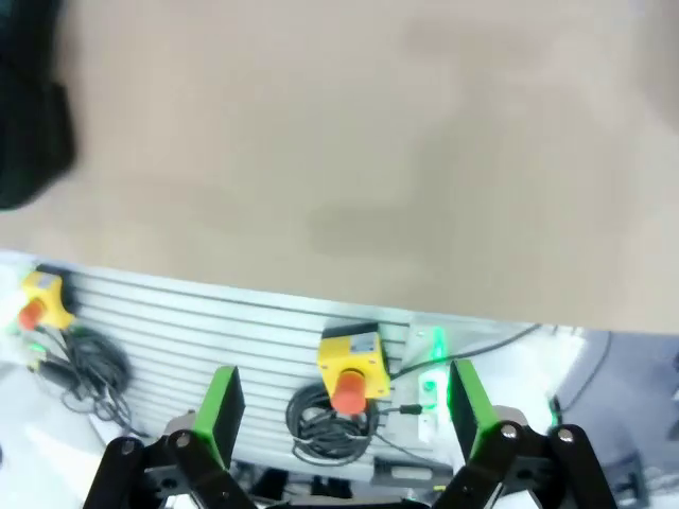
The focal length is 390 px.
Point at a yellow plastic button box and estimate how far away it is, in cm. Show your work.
Pixel: (353, 355)
Endpoints: (322, 376), (387, 362)
Apparent size = sqrt((387 - 322)^2 + (376 - 362)^2) = 66 px
Real size: about 7.8 cm
Distance = focal length * real size / apparent size = 390 * 7.8 / 66 = 46.1 cm
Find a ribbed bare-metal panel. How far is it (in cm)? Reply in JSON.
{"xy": [190, 312], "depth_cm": 49.6}
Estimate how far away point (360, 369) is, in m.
0.434
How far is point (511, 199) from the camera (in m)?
0.232
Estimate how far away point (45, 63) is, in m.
0.188
